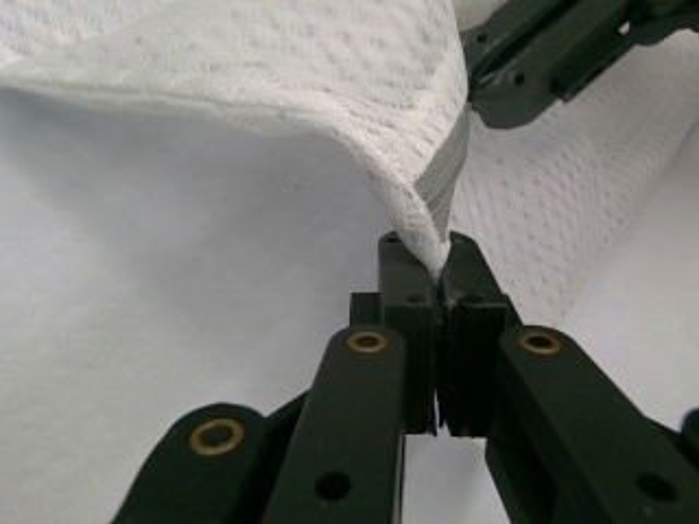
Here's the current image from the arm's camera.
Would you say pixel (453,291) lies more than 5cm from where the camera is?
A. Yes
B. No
A
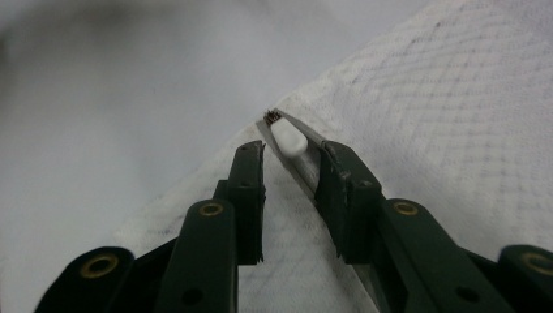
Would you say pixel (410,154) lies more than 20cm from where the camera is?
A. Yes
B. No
B
